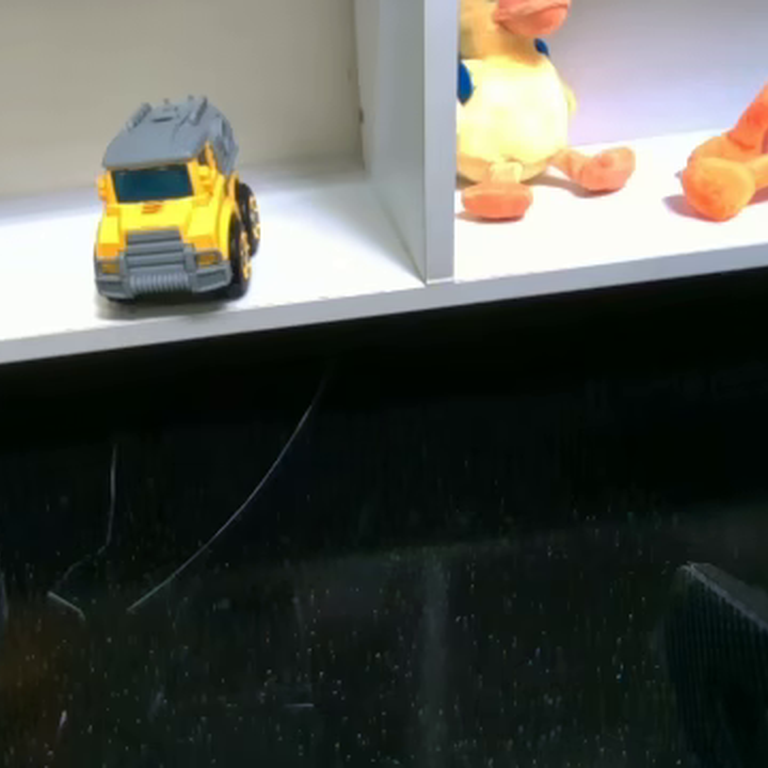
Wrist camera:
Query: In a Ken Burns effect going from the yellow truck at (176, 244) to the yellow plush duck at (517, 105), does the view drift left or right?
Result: right
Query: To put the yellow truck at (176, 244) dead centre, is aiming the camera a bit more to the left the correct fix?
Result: yes
